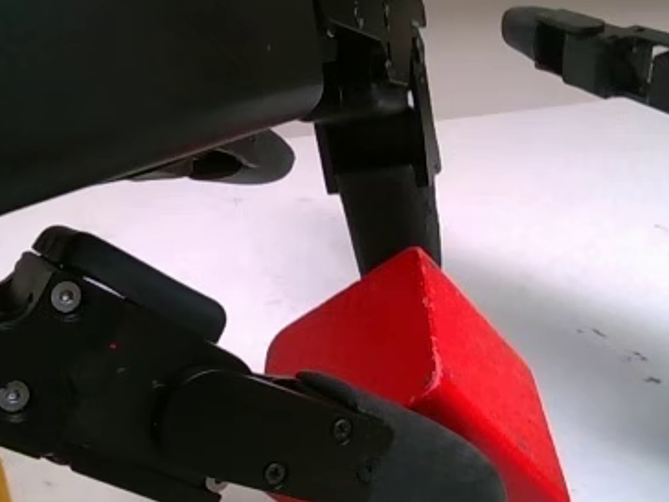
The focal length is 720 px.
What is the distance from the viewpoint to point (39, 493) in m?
0.21

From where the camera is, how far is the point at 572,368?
28.7 centimetres

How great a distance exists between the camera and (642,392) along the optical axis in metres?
0.27

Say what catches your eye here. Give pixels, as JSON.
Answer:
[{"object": "red block", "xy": [480, 390]}]

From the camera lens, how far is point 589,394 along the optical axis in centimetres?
27.1

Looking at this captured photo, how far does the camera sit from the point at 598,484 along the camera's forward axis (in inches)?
8.88

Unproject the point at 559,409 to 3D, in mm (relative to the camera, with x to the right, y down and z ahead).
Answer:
(79, 56, 262)

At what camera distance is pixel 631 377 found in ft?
0.92

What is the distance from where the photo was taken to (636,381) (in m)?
0.28

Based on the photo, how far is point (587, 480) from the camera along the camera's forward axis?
0.745ft
